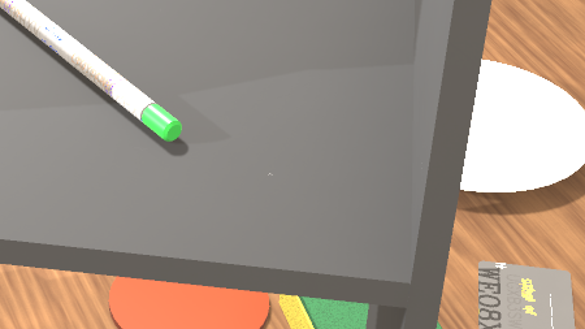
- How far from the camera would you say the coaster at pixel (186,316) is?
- From the lens, the coaster at pixel (186,316) is about 34.2 in away.
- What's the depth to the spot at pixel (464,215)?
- From the viewpoint of this photo, the spot at pixel (464,215) is 38.3 in away.
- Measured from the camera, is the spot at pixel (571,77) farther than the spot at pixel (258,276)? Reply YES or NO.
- YES
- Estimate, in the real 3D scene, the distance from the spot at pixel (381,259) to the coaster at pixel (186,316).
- The coaster at pixel (186,316) lies at a distance from the spot at pixel (381,259) of about 16.2 in.
